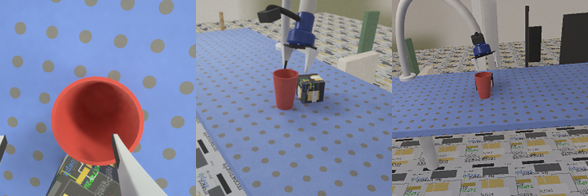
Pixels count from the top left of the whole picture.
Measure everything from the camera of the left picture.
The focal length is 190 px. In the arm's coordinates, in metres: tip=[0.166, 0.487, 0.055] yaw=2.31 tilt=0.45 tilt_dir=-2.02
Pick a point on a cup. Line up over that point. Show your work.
Cup: pixel (96, 119)
Where the gripper would land: (74, 114)
Offset right in the picture: about 0.021 m
Offset up in the picture: about -0.014 m
Picture right, in the arm's axes = (cos(yaw), sin(yaw)) = (cos(2.31), sin(2.31)) = (-0.674, 0.739)
Picture up, in the arm's axes = (-sin(yaw), cos(yaw)) = (-0.739, -0.674)
Move = offset right * picture right + offset up * picture up = 0.021 * (-0.674, 0.739) + (-0.014) * (-0.739, -0.674) = (-0.004, 0.025) m
Target = tip + move = (0.166, 0.487) + (-0.004, 0.025) = (0.162, 0.512) m
Distance to move = sqrt((-0.004)^2 + 0.025^2) = 0.025 m
Lined up already (within 0.02 m)? 0.025 >= 0.02, so no
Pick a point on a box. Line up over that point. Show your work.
Box: pixel (85, 179)
Where the gripper would land: (74, 114)
Offset right in the picture: about 0.012 m
Offset up in the picture: about -0.062 m
Picture right, in the arm's axes = (cos(yaw), sin(yaw)) = (cos(2.31), sin(2.31)) = (-0.674, 0.739)
Picture up, in the arm's axes = (-sin(yaw), cos(yaw)) = (-0.739, -0.674)
Move = offset right * picture right + offset up * picture up = 0.012 * (-0.674, 0.739) + (-0.062) * (-0.739, -0.674) = (0.038, 0.051) m
Target = tip + move = (0.166, 0.487) + (0.038, 0.051) = (0.204, 0.538) m
Distance to move = sqrt(0.038^2 + 0.051^2) = 0.064 m
Lined up already (within 0.02 m)? 0.064 >= 0.02, so no
